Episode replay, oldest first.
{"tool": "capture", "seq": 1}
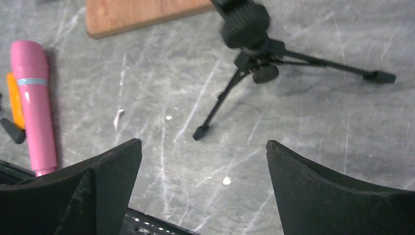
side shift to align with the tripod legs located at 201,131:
0.6 cm to the left
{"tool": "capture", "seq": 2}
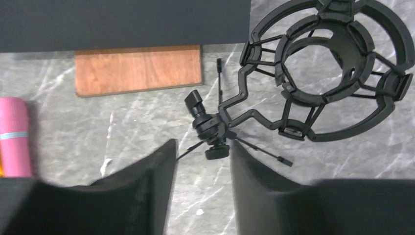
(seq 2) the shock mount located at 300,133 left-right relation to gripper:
Right
